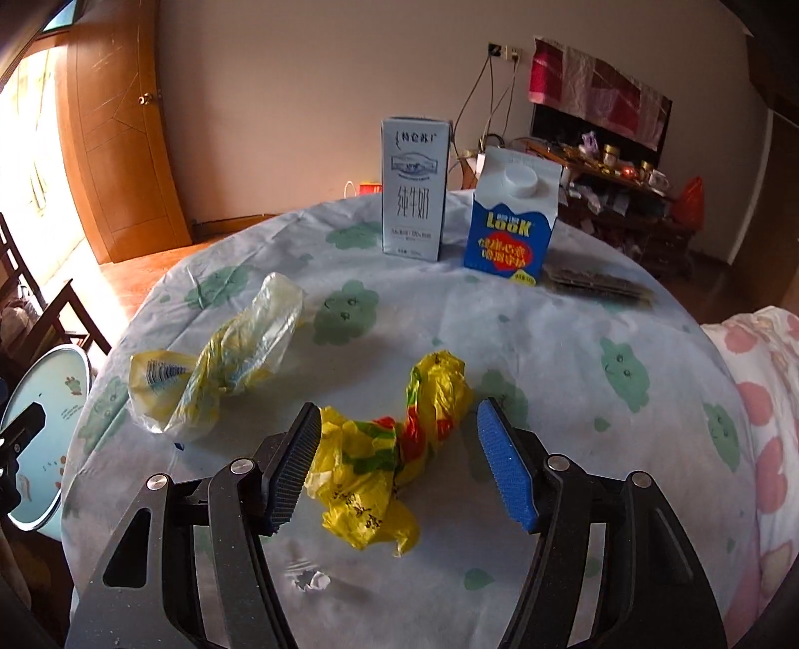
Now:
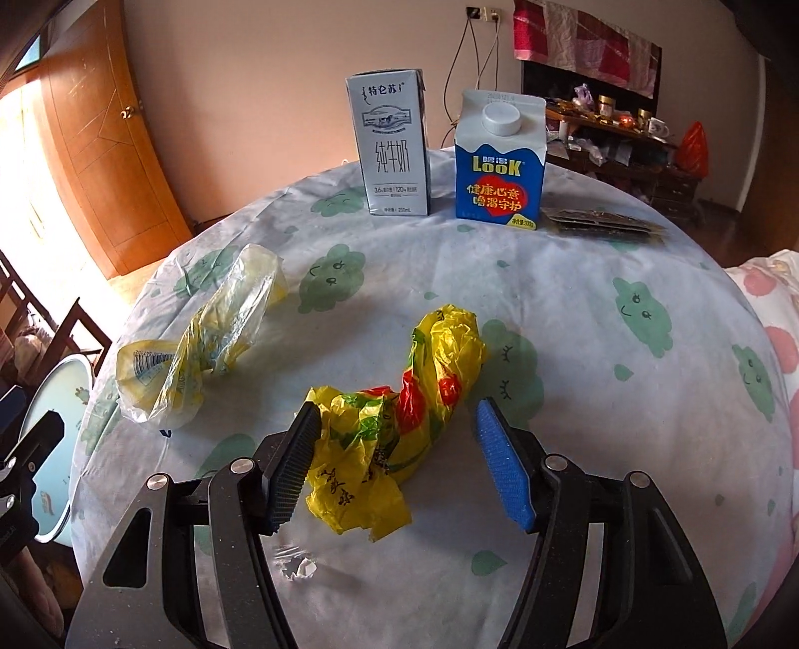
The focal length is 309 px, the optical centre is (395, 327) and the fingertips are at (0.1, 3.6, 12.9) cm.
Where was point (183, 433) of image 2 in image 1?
[195, 447]
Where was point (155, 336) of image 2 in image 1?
[164, 344]
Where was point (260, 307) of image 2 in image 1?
[284, 338]
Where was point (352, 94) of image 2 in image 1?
[385, 137]
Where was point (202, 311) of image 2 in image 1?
[224, 332]
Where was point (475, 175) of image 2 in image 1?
[487, 230]
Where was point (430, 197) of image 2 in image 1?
[441, 244]
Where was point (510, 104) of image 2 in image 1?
[529, 167]
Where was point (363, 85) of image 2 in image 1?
[397, 129]
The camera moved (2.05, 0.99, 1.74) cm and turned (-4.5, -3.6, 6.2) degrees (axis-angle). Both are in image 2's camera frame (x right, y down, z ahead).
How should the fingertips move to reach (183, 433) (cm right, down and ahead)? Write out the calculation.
Match in image 1: (195, 447)
Lens distortion: too large to triangulate
Depth ≈ 14.0 cm
Right of the camera ≈ -12.3 cm
Down from the camera ≈ 6.2 cm
Offset = (right, down, depth) − fingertips = (-12.3, 6.2, 14.0) − (0.1, 3.6, 12.9) = (-12.4, 2.6, 1.1) cm
Between the fingers? no
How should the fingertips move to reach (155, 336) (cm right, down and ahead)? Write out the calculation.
Match in image 1: (164, 344)
Lens distortion: too large to triangulate
Depth ≈ 18.8 cm
Right of the camera ≈ -18.8 cm
Down from the camera ≈ 0.7 cm
Offset = (right, down, depth) − fingertips = (-18.8, 0.7, 18.8) − (0.1, 3.6, 12.9) = (-18.9, -2.9, 5.9) cm
Between the fingers? no
